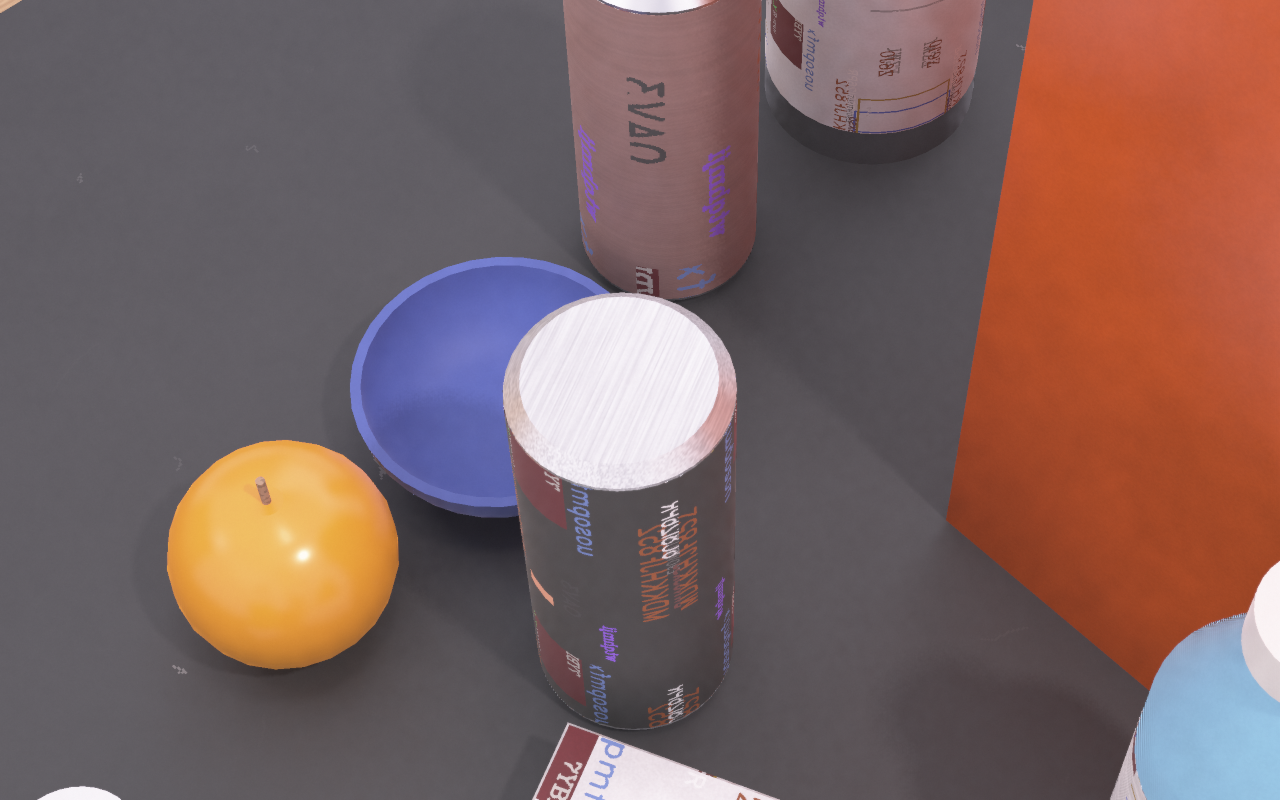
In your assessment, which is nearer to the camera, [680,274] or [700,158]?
[700,158]

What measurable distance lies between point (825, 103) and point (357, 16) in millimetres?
164

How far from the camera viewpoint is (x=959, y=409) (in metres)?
0.67

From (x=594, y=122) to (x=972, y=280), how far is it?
0.14 meters

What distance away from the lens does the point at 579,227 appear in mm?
710

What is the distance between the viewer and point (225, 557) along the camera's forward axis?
0.59 meters

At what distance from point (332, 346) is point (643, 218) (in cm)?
10.4

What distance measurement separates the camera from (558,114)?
0.73 m

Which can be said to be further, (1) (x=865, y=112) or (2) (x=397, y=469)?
(1) (x=865, y=112)

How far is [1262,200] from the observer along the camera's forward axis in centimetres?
45.5

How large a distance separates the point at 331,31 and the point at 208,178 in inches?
2.73

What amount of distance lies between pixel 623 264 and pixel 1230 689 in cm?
26.8

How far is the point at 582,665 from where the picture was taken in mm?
589

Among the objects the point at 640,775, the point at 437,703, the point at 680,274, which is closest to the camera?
the point at 640,775

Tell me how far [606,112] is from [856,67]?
0.10 metres

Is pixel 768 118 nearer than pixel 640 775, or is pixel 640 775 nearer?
pixel 640 775

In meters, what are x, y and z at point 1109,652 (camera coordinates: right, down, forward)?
(0.127, 0.068, 0.625)

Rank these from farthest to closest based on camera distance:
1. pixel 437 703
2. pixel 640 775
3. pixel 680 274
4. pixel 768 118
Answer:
1. pixel 768 118
2. pixel 680 274
3. pixel 437 703
4. pixel 640 775

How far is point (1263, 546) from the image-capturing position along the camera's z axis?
1.749 feet

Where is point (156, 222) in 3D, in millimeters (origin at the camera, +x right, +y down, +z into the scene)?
(-150, -55, 716)

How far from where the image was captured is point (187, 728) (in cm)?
62.3

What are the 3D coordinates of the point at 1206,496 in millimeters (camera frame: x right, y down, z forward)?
(132, 22, 539)

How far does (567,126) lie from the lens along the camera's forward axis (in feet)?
2.40
